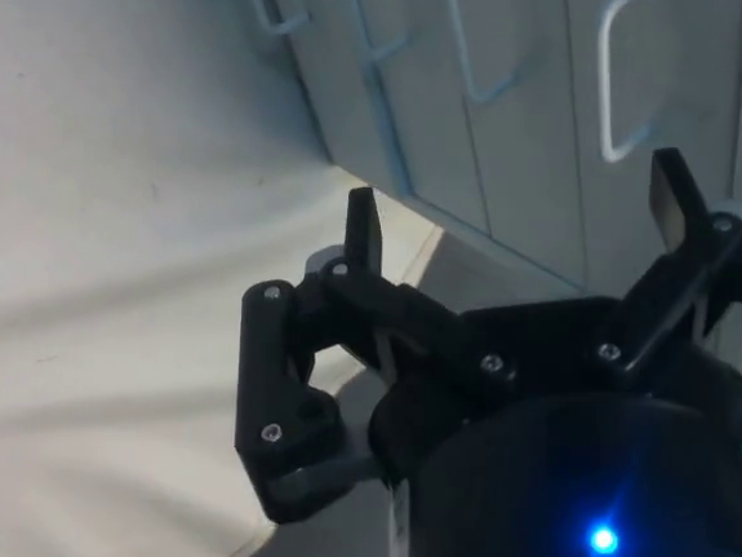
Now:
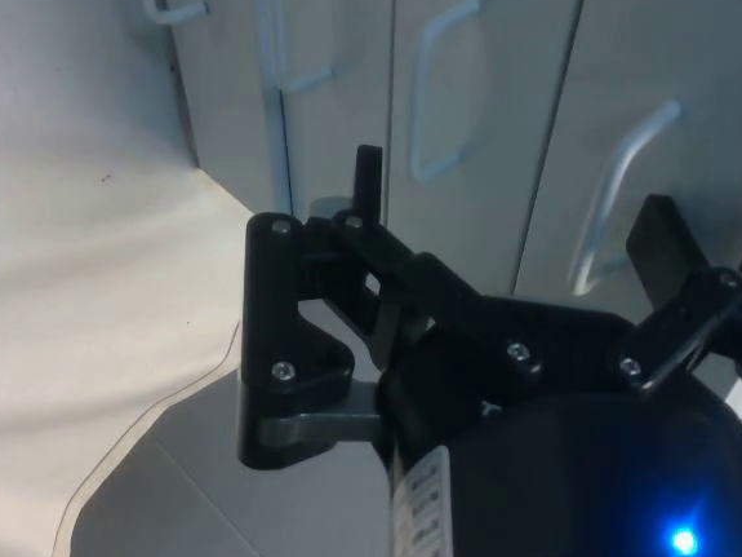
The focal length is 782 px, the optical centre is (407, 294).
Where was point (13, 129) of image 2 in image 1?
[180, 145]
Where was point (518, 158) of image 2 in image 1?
[556, 67]
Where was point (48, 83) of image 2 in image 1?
[202, 104]
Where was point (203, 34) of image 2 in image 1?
[312, 40]
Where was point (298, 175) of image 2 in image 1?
[404, 145]
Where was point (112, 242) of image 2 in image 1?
[270, 236]
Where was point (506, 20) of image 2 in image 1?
out of view
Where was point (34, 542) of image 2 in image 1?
[240, 510]
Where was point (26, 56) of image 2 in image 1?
[182, 83]
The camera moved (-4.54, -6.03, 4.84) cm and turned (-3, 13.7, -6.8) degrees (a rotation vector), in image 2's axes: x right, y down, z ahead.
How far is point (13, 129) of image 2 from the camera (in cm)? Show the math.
Same point in image 1: (180, 145)
Lens distortion: small
Without the rotation = (180, 145) rotated by (3, -13.7, 6.8) degrees = (-21, 43)
Parallax in y = 43 - 129 = -86 px
Pixels from centre = 43 - 294 = -251 px
Depth = (focal length · move down - pixels from centre · move ahead) / parallax = (782 · (-6.03) - (-251) · 4.84) / (-86) = (-4715.46 - (-1214.84)) / (-86) = -3500.62 / (-86) = 40.7 cm
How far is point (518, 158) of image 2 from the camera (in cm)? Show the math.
Same point in image 1: (556, 67)
Lens distortion: small
Without the rotation = (556, 67) rotated by (3, -13.7, 6.8) degrees = (397, 35)
Parallax in y = 35 - 158 = -123 px
Pixels from centre = 35 - 294 = -259 px
Depth = (focal length · move down - pixels from centre · move ahead) / parallax = (782 · (-6.03) - (-259) · 4.84) / (-123) = (-4715.46 - (-1253.56)) / (-123) = -3461.9 / (-123) = 28.1 cm
